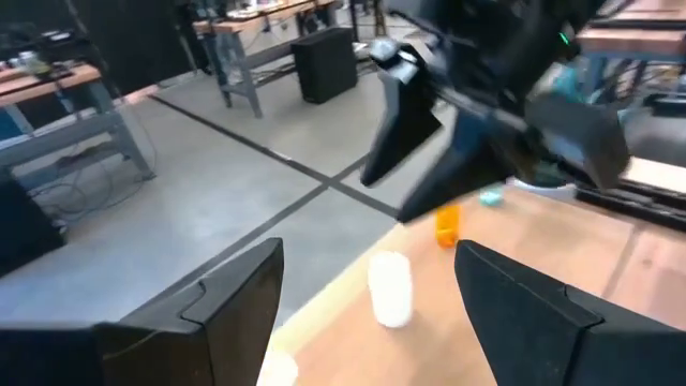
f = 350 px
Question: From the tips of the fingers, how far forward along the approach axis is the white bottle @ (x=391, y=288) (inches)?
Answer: approx. 5.3 inches

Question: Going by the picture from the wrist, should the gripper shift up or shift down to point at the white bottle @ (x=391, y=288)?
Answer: down

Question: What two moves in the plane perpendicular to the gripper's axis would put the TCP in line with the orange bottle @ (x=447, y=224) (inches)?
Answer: 3.6 inches to the right / 3.6 inches down

